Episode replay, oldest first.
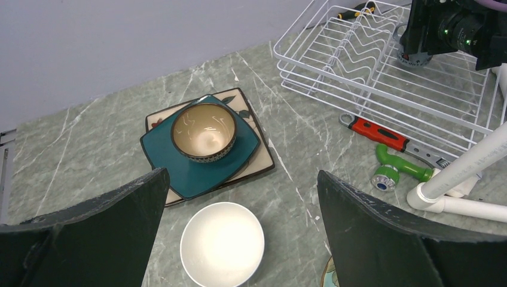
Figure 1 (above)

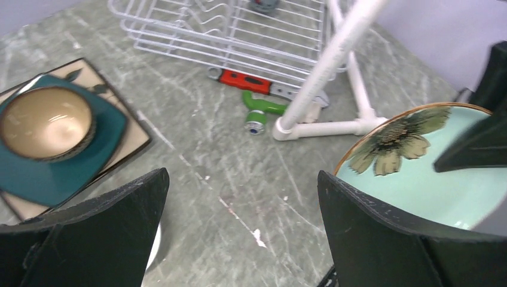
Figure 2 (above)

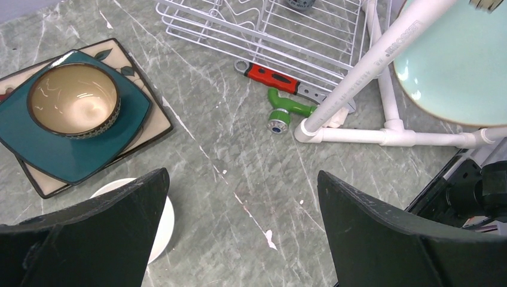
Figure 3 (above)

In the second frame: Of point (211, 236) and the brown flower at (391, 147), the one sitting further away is point (211, 236).
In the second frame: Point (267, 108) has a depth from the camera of 49.1cm.
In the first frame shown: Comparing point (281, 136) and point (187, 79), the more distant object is point (187, 79).
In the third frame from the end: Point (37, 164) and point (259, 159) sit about 45.5cm from each other.
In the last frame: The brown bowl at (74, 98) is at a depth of 38.2cm.
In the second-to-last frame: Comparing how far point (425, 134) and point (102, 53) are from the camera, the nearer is point (425, 134).
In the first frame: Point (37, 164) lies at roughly 52.1cm from the camera.
